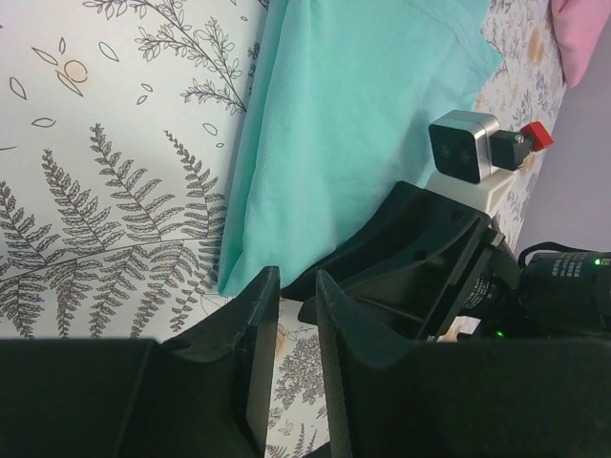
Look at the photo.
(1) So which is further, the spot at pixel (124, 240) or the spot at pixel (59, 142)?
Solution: The spot at pixel (124, 240)
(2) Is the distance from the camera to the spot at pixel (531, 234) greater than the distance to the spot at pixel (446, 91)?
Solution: Yes
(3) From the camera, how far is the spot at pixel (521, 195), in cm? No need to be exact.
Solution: About 62 cm
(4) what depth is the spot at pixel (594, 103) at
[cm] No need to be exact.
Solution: About 64 cm
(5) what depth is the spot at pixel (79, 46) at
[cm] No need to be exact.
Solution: About 13 cm
